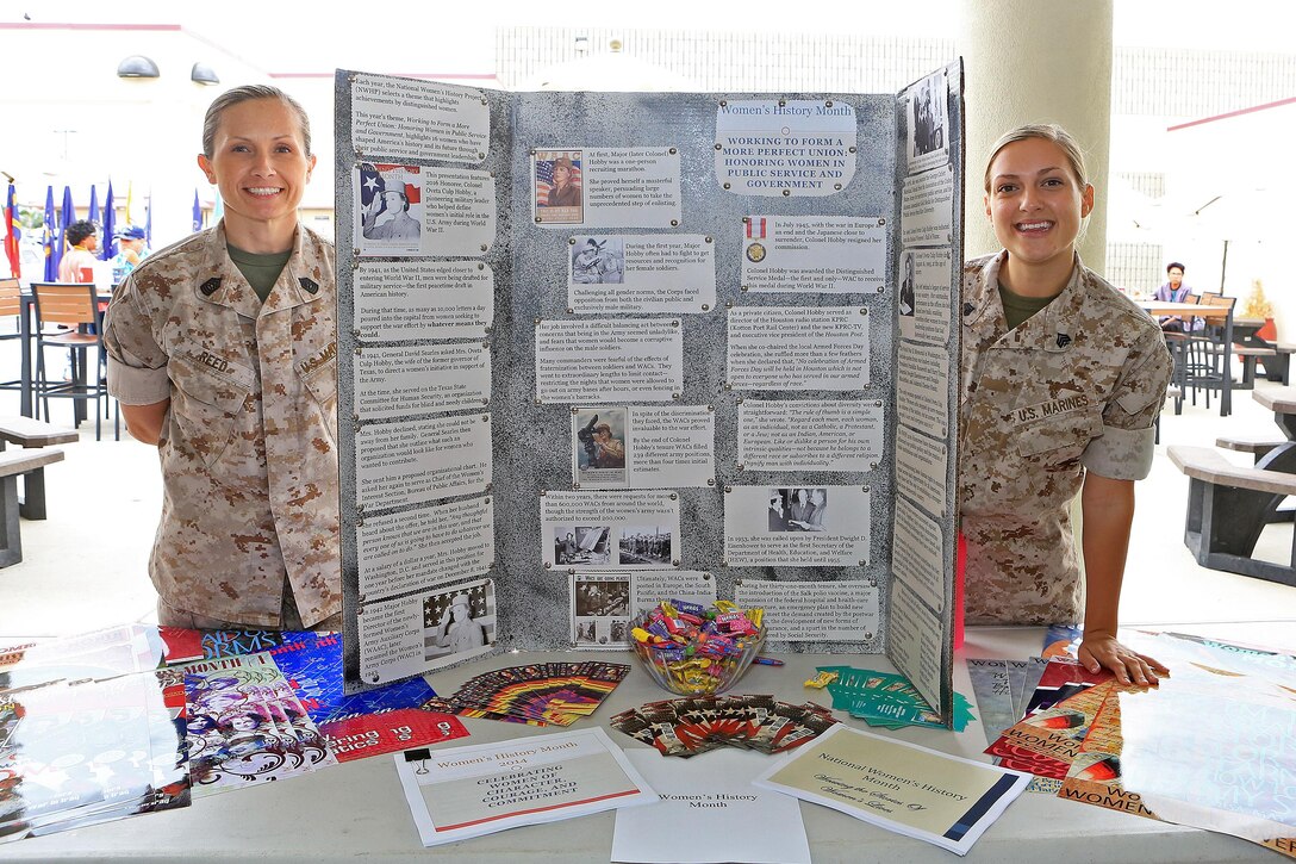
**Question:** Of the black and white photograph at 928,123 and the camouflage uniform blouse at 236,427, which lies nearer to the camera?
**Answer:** The black and white photograph

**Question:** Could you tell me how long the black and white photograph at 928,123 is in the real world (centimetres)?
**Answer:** 12 cm

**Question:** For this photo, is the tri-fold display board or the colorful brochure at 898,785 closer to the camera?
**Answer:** The colorful brochure

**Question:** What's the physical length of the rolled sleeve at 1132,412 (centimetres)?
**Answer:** 23 cm

